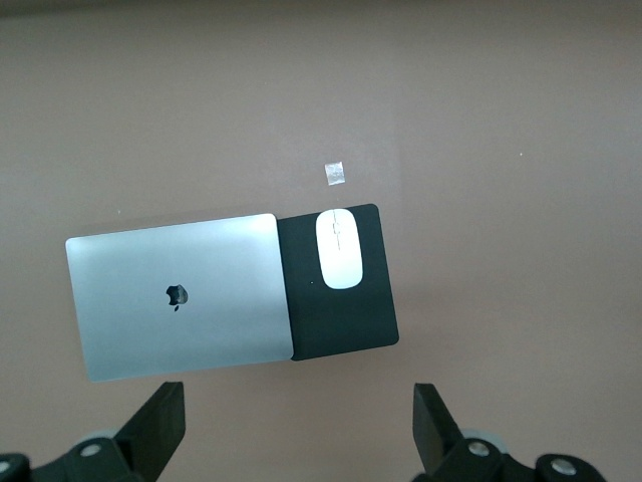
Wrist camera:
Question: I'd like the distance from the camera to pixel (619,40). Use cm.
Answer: around 54.0 cm

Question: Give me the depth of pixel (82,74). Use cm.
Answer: around 54.7 cm

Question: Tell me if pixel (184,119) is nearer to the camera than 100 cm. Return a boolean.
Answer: true

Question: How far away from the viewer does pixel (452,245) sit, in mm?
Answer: around 557 mm

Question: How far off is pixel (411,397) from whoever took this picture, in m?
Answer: around 0.569 m

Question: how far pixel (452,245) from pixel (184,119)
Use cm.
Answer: around 42.3 cm

